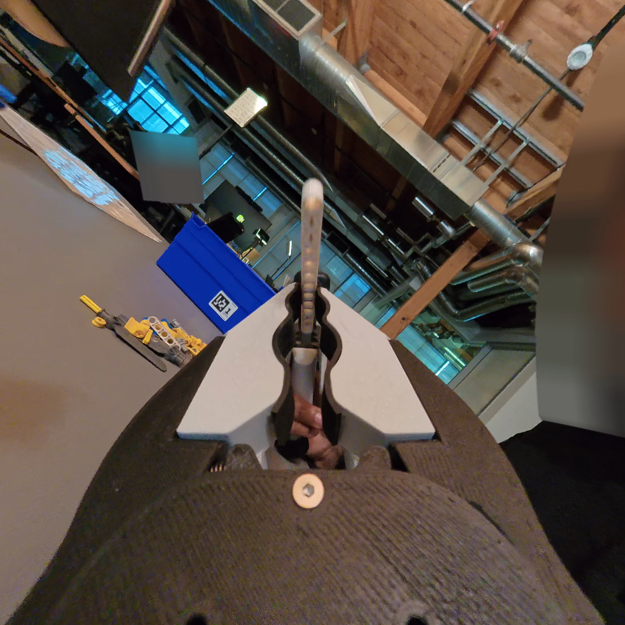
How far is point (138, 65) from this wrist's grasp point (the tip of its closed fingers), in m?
0.454

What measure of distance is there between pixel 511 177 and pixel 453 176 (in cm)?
92.8

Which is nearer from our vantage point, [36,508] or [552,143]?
[36,508]

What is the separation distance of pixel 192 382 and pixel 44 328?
13.8cm

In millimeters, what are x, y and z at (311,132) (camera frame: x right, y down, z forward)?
(-25, -3087, 4501)

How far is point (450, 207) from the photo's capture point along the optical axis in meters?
2.592

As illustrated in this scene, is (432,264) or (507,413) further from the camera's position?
(432,264)

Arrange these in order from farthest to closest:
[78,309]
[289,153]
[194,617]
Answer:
[289,153]
[78,309]
[194,617]

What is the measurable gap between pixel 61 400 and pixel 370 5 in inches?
153.56

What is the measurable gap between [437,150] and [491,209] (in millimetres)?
741

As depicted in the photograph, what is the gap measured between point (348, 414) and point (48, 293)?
0.216m

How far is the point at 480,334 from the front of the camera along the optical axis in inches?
157.72

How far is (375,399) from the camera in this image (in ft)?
0.238

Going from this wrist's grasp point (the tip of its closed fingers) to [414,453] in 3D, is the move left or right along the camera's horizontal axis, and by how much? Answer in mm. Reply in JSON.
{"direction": "right", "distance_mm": 23}

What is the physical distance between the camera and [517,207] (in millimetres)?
2593

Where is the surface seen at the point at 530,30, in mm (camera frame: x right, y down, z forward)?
(1584, -2056, 1909)

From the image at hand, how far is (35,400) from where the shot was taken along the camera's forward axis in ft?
0.375

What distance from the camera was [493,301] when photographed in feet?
10.793

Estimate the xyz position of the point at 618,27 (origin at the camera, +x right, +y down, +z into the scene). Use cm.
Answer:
(189.4, -176.5, 162.2)

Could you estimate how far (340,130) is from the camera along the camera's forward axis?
3.826 meters

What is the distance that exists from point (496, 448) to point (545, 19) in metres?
3.138

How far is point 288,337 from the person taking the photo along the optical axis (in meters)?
0.100

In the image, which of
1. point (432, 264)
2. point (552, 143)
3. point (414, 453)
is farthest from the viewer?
point (432, 264)

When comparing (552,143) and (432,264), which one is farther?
(432,264)

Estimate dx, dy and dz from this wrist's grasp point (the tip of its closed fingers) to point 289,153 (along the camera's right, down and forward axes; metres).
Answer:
(-0.428, -2.991, 4.813)

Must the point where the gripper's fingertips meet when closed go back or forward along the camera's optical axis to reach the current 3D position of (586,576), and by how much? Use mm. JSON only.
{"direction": "forward", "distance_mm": 34}

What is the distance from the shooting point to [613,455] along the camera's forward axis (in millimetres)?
231
